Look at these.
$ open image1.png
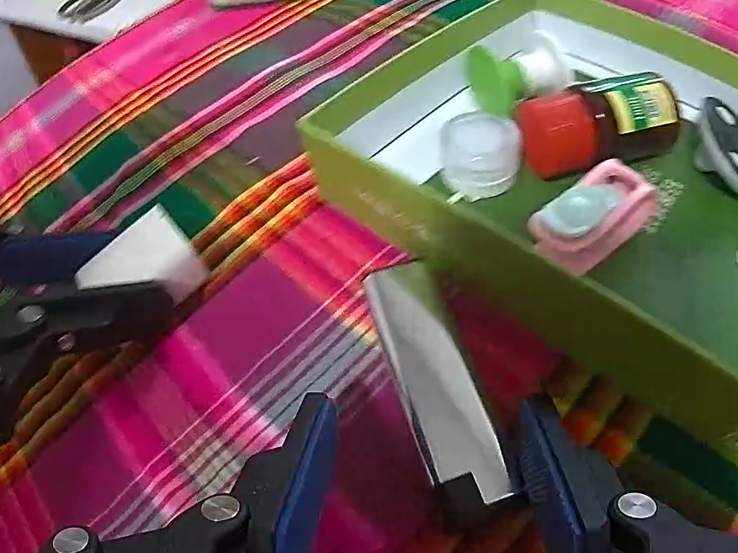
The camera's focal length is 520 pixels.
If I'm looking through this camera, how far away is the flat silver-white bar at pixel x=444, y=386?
12.2 cm.

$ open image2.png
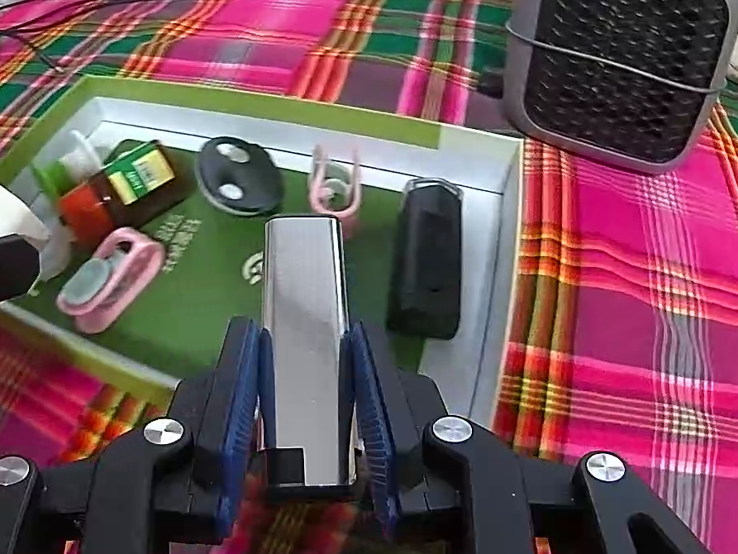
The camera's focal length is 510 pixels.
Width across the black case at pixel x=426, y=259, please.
2.6 cm.

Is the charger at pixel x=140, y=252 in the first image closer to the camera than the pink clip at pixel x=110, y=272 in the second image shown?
Yes.

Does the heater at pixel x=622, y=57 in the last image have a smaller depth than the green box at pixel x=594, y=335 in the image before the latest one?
No.

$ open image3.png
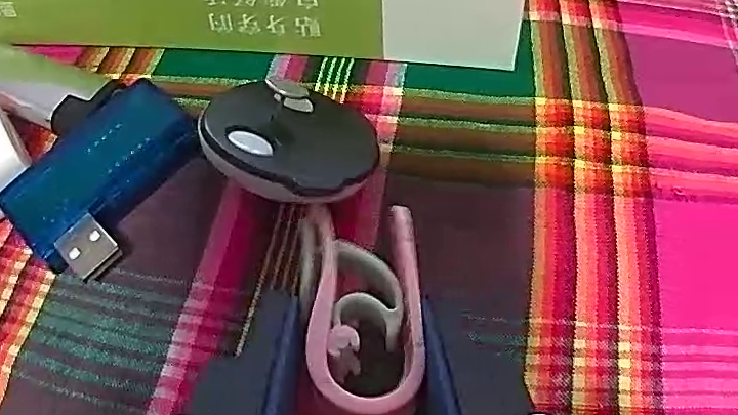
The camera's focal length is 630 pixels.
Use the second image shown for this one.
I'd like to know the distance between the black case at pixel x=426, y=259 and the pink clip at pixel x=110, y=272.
12.2 cm.

